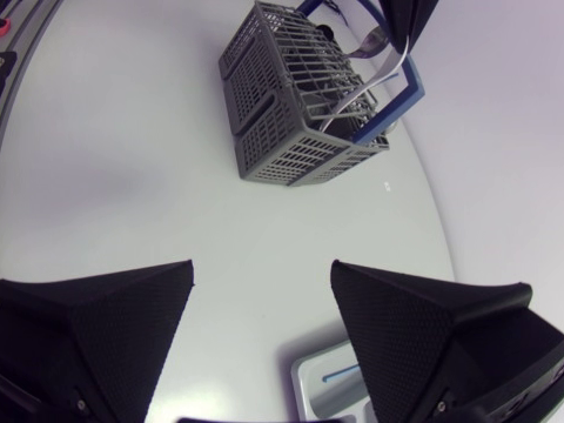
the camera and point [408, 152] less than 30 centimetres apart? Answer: Nope.
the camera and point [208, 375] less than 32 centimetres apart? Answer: Yep.
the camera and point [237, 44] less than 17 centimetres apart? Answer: Nope.
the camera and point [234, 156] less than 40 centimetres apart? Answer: Yep.
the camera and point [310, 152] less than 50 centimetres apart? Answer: Yep.
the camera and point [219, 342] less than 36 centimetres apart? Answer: Yep.
